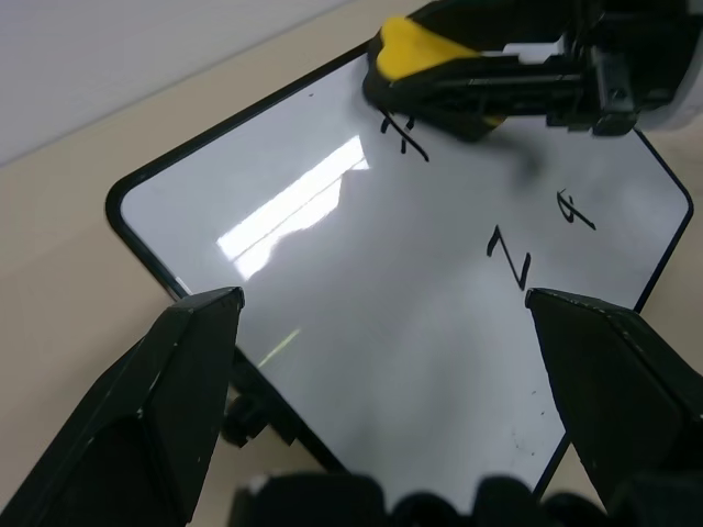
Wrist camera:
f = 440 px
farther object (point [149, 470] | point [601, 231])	Point [601, 231]
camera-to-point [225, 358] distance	92 mm
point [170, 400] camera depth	65 mm
